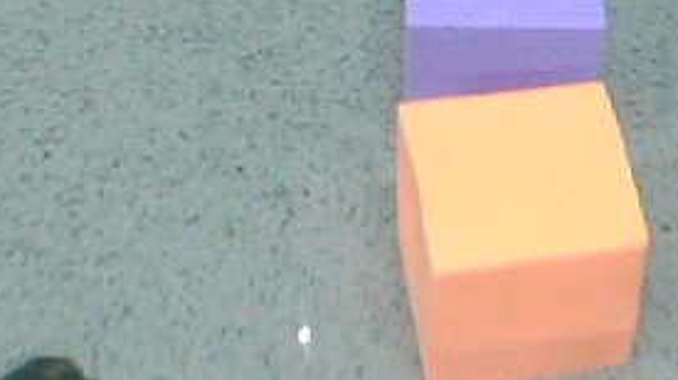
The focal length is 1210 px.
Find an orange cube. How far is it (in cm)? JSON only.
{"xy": [521, 220], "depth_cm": 31.0}
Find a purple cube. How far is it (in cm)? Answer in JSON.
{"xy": [504, 11], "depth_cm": 36.5}
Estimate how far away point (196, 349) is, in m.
0.353
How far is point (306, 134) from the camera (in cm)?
40.9
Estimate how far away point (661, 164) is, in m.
0.405
